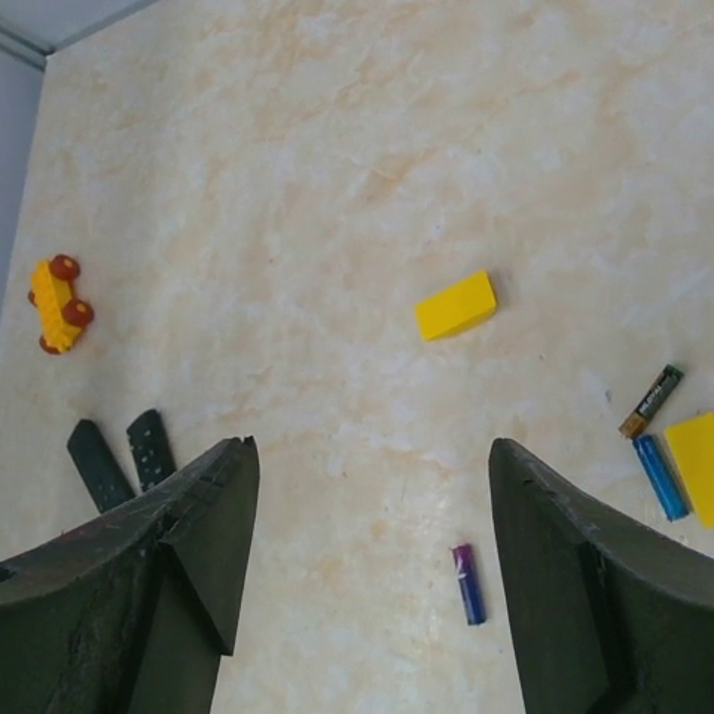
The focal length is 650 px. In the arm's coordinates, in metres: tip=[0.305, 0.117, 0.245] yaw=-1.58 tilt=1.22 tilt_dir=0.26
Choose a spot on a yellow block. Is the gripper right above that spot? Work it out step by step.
Yellow block: pixel (708, 467)
Spot straight below the gripper: (630, 496)
Gap right in the image ≈ 0.040 m
Gap up in the image ≈ 0.011 m
Image right, in the arm's axes = (cos(yaw), sin(yaw)) = (cos(-1.58), sin(-1.58)) = (-0.009, -1.000)
Image up, in the arm's axes = (-sin(yaw), cos(yaw)) = (1.000, -0.009)
Move = gap right × image right + gap up × image up = 0.040 × (-0.009, -1.000) + 0.011 × (1.000, -0.009) = (0.011, -0.040) m
Goal = tip + move = (0.305, 0.117) + (0.011, -0.040) = (0.316, 0.077) m
Distance to move = √(0.011² + (-0.040)²) = 0.041 m
Lined up (within 0.02 m)? 0.041 ≥ 0.02, so no
